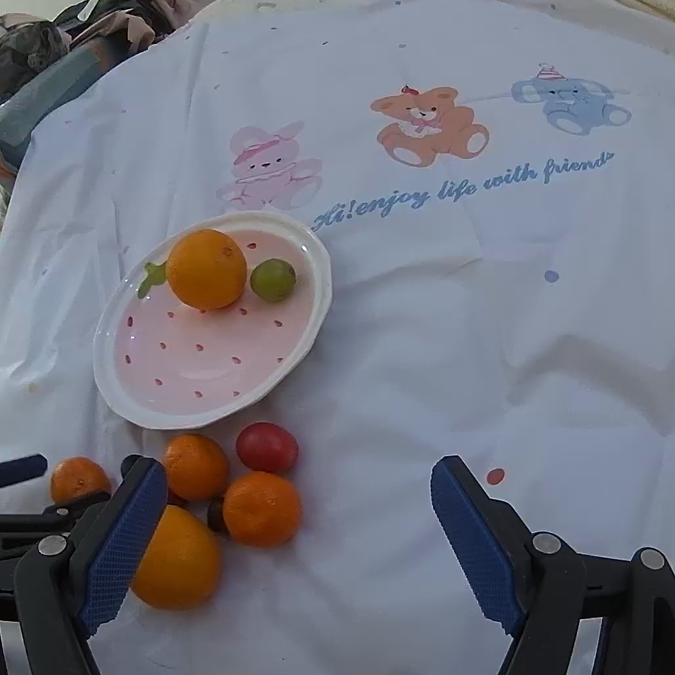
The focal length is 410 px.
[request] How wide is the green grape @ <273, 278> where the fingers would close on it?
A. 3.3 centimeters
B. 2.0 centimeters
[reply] A
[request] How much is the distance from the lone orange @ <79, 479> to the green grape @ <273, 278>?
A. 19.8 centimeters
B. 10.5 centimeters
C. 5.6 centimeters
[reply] A
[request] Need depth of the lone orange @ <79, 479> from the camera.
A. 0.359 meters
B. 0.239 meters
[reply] B
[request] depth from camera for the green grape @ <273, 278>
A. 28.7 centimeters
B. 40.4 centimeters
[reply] A
